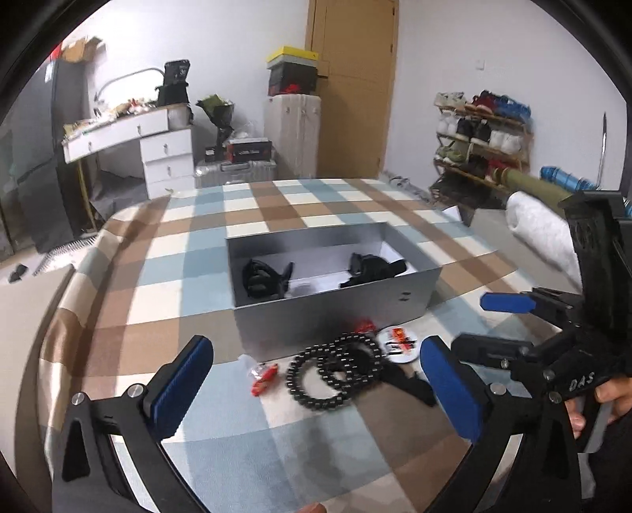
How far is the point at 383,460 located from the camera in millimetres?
121

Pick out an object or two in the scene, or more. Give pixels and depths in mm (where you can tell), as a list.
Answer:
- checked cloth [158, 257]: 289 mm
- open box [336, 312]: 178 mm
- small packet [263, 377]: 156 mm
- round badge [399, 343]: 199 mm
- bead necklace [336, 371]

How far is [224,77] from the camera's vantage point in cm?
128.5

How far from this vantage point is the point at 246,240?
219 millimetres

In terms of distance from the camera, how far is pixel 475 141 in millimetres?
1032

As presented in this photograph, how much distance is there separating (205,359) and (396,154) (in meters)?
2.417

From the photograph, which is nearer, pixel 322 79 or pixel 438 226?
pixel 438 226

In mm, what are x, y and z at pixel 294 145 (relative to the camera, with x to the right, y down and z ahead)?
(-135, -790, 1405)

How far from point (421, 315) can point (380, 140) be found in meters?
2.349

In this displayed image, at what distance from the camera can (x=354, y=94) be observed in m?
1.737

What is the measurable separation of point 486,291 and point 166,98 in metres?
1.703

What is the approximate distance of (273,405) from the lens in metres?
0.154

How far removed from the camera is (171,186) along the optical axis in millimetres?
1293

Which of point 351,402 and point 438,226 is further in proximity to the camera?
point 438,226

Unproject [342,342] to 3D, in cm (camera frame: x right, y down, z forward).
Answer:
(2.1, 5.8, 18.6)

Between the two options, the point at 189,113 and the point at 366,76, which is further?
the point at 366,76

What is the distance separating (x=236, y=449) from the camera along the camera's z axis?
0.122m

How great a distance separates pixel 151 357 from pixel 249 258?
134mm
